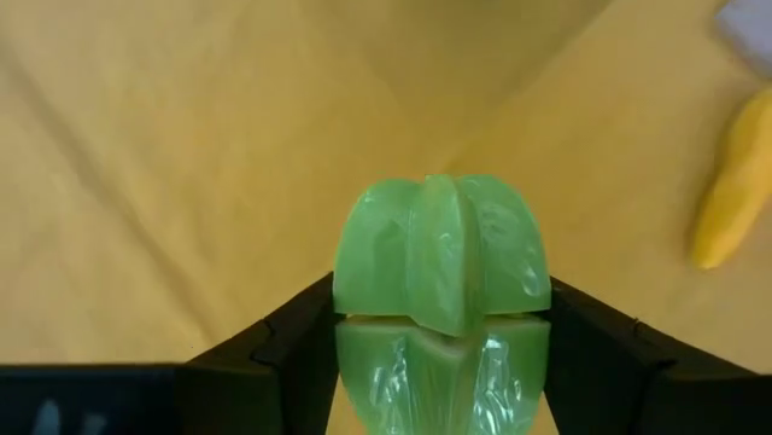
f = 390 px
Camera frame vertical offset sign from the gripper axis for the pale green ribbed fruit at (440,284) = up
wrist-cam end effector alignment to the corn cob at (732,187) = 106 mm to the right, 21 mm up
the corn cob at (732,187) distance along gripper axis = 31 mm
